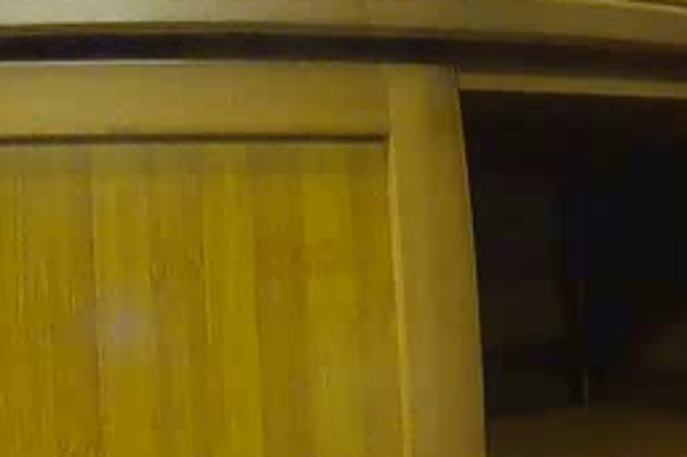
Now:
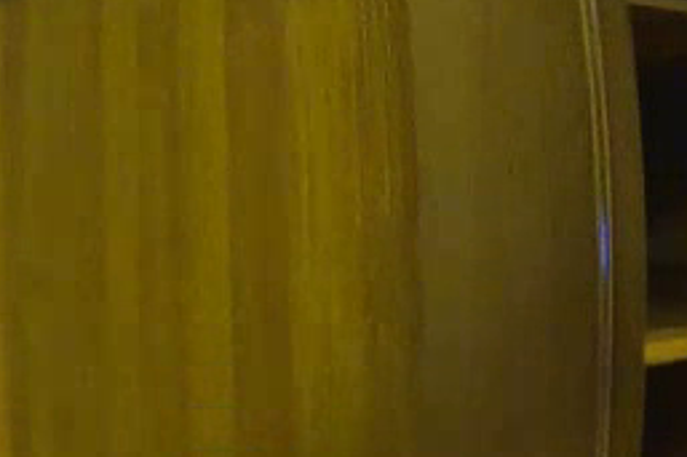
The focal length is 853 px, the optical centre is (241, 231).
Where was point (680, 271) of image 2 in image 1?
[685, 376]
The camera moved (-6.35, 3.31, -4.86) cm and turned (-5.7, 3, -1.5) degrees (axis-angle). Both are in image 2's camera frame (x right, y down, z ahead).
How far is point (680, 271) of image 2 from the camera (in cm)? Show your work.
Same point in image 1: (685, 376)
Lens distortion: too large to triangulate
Depth by eye ~ 61.0 cm
